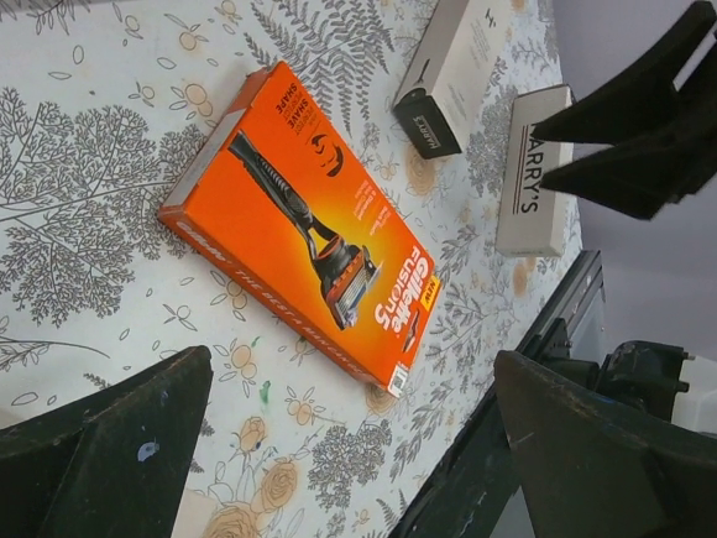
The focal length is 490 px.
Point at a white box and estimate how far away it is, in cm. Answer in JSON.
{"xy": [532, 222], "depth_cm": 46.5}
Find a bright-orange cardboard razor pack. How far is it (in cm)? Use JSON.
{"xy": [273, 200], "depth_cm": 24.0}
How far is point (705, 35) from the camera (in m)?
0.292
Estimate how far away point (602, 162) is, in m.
0.311
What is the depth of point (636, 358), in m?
0.502
